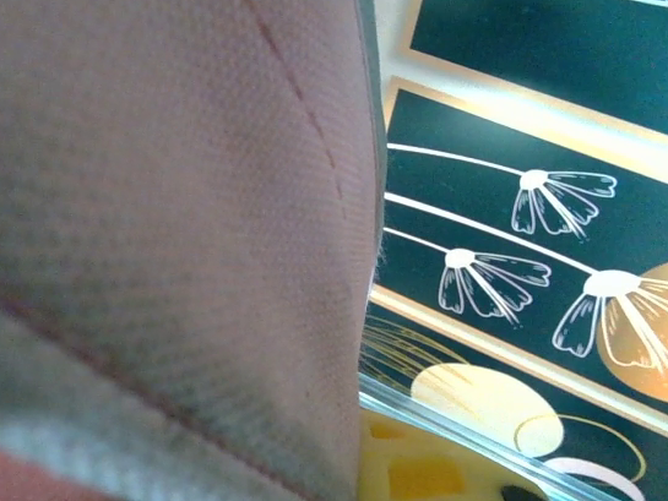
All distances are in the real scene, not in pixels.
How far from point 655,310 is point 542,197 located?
0.628ft

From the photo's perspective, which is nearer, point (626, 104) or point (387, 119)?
point (626, 104)

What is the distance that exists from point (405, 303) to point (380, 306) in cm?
4.6

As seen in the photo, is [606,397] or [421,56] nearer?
[421,56]

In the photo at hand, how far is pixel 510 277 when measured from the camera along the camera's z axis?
0.618 meters

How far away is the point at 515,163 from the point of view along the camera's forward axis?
0.515m

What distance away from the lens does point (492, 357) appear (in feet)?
2.390

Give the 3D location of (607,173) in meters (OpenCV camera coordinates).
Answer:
(0.267, -0.075, 0.483)

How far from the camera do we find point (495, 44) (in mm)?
449

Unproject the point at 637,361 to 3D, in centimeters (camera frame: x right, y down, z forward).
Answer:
(38.3, 14.1, 61.8)

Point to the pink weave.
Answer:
(146,183)

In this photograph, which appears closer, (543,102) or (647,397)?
(543,102)

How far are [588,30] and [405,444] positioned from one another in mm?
445

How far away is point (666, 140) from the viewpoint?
44.2cm

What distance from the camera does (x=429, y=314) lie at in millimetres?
724

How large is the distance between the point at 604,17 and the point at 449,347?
1.613ft

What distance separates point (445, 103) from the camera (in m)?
0.505

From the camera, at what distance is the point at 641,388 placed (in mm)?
645
